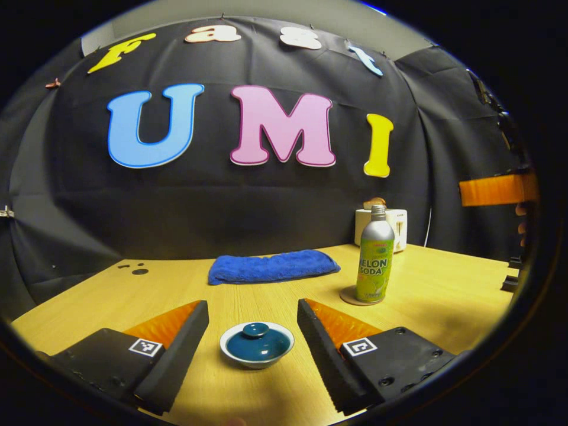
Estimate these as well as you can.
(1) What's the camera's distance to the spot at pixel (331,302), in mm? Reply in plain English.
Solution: The camera is separated from the spot at pixel (331,302) by 304mm.
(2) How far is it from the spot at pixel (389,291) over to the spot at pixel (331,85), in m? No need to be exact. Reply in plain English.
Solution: The segment joining the spot at pixel (389,291) and the spot at pixel (331,85) has a length of 0.80m.
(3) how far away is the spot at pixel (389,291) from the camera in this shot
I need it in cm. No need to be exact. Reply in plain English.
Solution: The camera sees the spot at pixel (389,291) at a depth of 31cm.
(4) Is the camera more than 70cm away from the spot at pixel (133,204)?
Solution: No
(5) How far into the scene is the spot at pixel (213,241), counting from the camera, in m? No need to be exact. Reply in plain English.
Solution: The camera is separated from the spot at pixel (213,241) by 0.55m.
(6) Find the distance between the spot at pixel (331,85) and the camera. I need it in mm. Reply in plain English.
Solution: The camera is separated from the spot at pixel (331,85) by 574mm.
